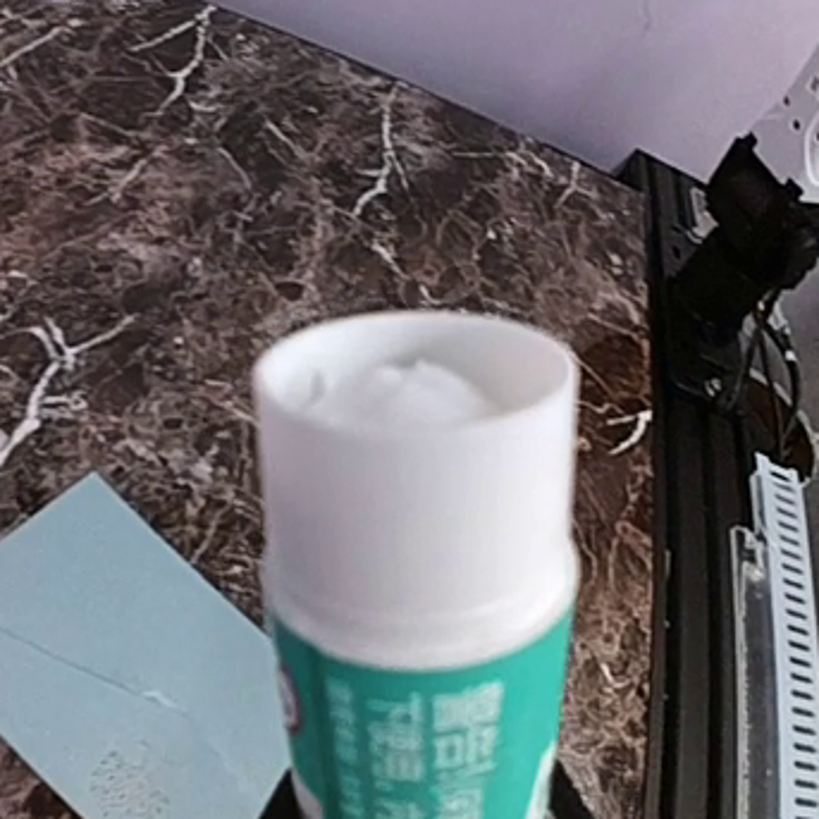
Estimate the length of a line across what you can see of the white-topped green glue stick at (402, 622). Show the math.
Actual span ≈ 1.9 cm
Edges: (271, 622), (569, 622)
Span in the image = 569 - 271 = 298 px
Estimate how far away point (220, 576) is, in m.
0.34
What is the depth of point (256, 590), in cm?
34.4
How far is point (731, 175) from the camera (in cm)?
51.1
